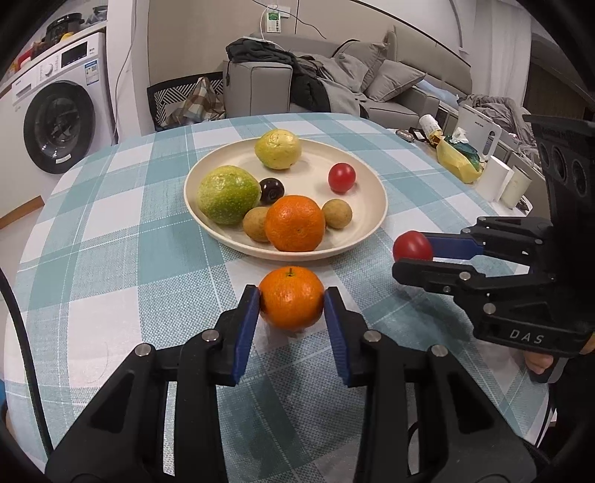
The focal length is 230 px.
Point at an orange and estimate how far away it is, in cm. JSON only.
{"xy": [294, 223], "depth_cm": 14.0}
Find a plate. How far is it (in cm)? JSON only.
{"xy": [306, 178], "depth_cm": 25.7}
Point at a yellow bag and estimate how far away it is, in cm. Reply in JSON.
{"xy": [449, 156], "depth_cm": 52.9}
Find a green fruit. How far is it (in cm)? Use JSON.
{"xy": [228, 191], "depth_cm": 16.2}
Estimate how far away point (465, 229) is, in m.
0.136
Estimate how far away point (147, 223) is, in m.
0.191
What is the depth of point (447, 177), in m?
0.333
